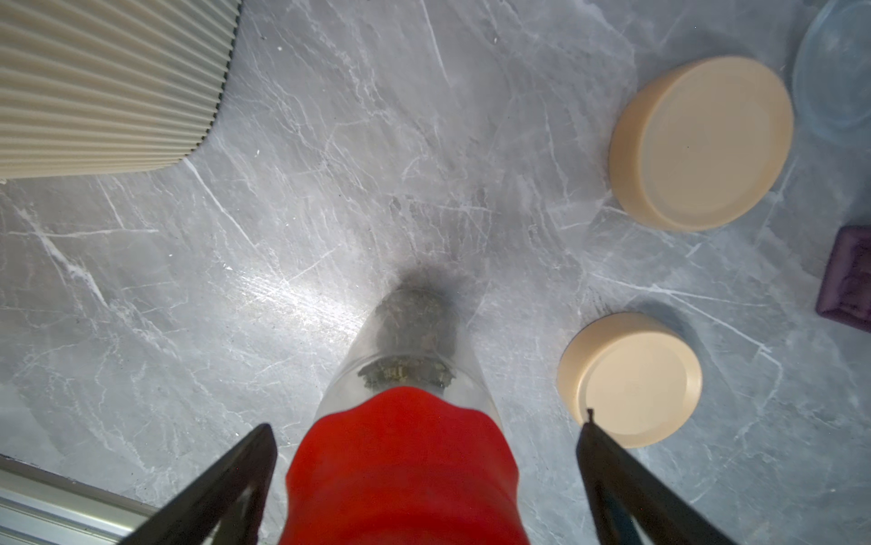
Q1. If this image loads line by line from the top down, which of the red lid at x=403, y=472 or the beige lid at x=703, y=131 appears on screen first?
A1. the beige lid

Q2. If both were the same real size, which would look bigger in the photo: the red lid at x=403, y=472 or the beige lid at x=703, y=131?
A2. the red lid

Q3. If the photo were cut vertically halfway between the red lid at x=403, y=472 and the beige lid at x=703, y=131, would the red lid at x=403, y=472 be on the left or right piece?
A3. left

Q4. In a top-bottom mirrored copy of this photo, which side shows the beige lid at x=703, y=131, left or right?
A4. right

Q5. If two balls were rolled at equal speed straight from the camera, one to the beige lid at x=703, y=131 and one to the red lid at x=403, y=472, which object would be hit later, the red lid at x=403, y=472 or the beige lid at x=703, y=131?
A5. the beige lid

